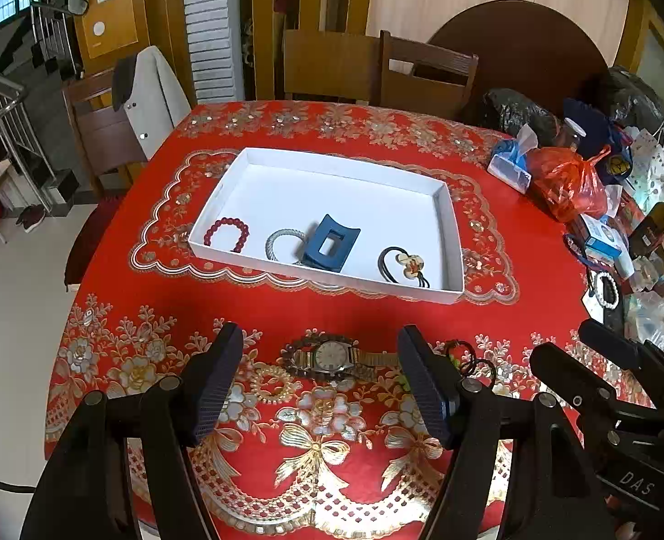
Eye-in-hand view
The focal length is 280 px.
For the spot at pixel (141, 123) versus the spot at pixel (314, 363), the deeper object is the spot at pixel (141, 123).
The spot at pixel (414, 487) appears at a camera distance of 0.214m.
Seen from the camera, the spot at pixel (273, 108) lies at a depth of 0.579m.
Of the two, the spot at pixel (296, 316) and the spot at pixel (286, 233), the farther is the spot at pixel (286, 233).
